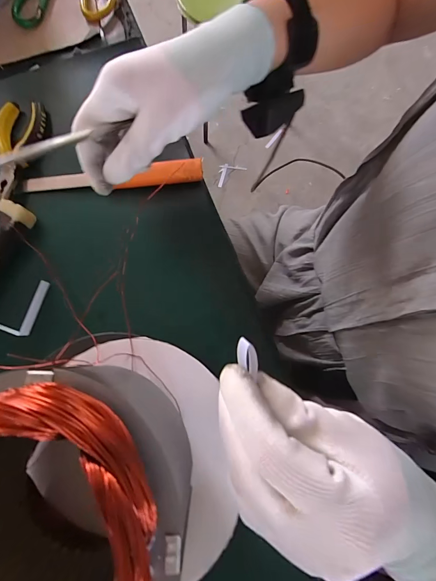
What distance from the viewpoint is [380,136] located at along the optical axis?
126.0 cm

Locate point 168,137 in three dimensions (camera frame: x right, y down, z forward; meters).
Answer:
(-0.035, -0.108, 0.202)

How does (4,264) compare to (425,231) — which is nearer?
(425,231)

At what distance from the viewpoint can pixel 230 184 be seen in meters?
1.195

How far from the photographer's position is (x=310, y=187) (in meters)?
1.191

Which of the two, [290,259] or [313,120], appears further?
[313,120]

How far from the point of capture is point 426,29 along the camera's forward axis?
272 mm

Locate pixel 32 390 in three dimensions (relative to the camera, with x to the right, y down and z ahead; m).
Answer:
(-0.092, 0.047, 0.154)

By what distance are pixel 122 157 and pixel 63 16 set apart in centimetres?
42.3

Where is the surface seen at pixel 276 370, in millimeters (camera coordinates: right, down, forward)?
(86, 114, 494)

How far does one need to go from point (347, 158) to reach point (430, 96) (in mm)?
1182

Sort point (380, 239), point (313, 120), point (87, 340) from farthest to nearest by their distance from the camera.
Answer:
point (313, 120) → point (87, 340) → point (380, 239)

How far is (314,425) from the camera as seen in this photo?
184 millimetres

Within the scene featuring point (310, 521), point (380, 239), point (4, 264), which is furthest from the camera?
point (4, 264)

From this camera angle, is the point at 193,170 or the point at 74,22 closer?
the point at 193,170

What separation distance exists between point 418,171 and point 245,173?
1091mm

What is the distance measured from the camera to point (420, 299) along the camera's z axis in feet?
0.740

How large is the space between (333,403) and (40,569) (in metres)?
0.322

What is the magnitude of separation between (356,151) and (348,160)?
1.82 inches

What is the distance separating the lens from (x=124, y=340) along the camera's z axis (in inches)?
11.88

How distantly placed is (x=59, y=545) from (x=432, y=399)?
0.297m

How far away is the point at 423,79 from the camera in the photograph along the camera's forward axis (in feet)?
3.781

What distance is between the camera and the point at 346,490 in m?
0.155
